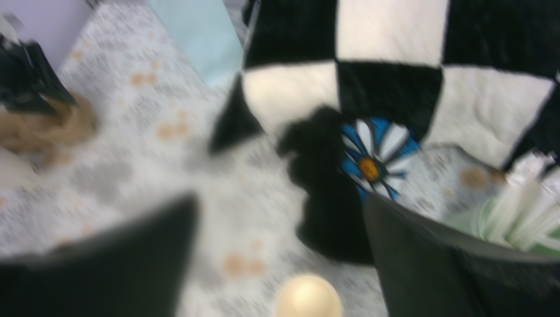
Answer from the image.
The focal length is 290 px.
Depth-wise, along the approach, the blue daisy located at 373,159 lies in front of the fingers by 8.4 inches.
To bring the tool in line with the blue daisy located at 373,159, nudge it right.
